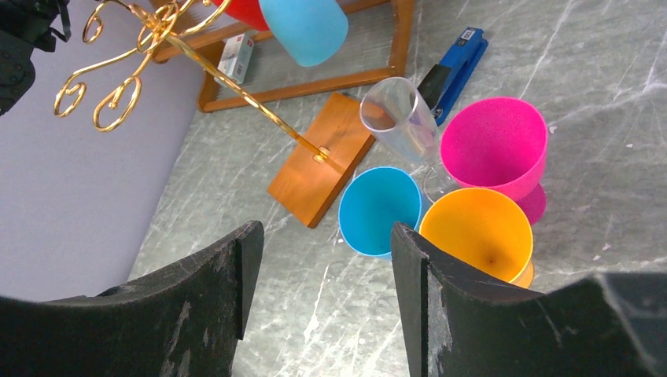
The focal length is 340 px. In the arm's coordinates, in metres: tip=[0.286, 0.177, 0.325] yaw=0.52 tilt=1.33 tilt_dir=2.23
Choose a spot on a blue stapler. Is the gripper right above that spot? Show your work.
Blue stapler: pixel (443, 82)
Going straight down, the gripper lands at: (467, 297)
Gap right in the picture ≈ 0.019 m (measured in the arm's xy plane; from this camera angle, the point appears left of the landing spot)
Gap up in the picture ≈ 0.267 m
Picture right, in the arm's axes = (cos(yaw), sin(yaw)) = (cos(0.52), sin(0.52)) = (0.868, 0.497)
Picture up, in the arm's axes = (-sin(yaw), cos(yaw)) = (-0.497, 0.868)
Move = gap right × picture right + gap up × picture up = 0.019 × (0.868, 0.497) + 0.267 × (-0.497, 0.868) = (-0.116, 0.241) m
Goal = tip + move = (0.286, 0.177) + (-0.116, 0.241) = (0.170, 0.418) m
Distance to move = √((-0.116)² + 0.241²) = 0.267 m
Lined up (within 0.02 m)? 0.267 ≥ 0.02, so no
